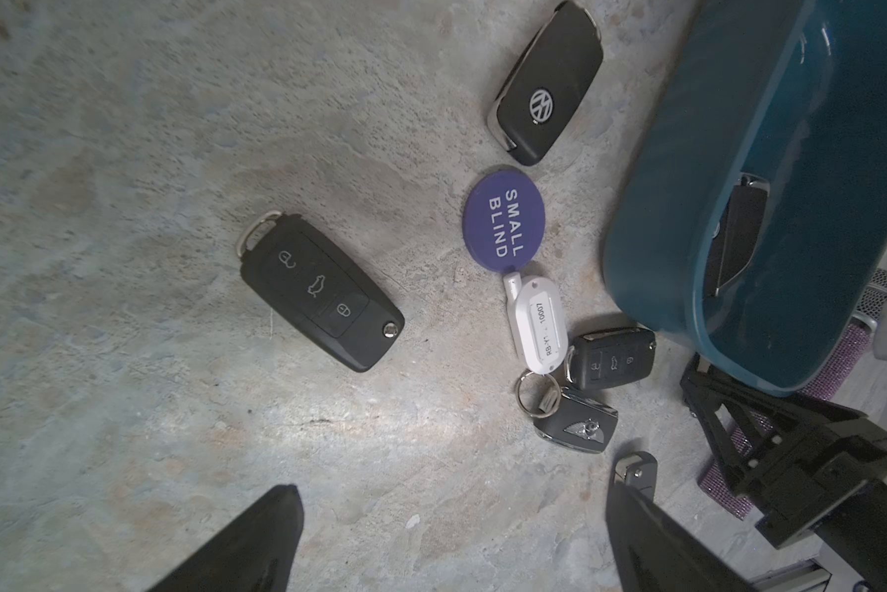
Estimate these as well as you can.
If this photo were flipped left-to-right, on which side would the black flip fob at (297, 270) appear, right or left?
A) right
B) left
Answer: A
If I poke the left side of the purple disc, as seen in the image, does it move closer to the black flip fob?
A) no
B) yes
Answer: A
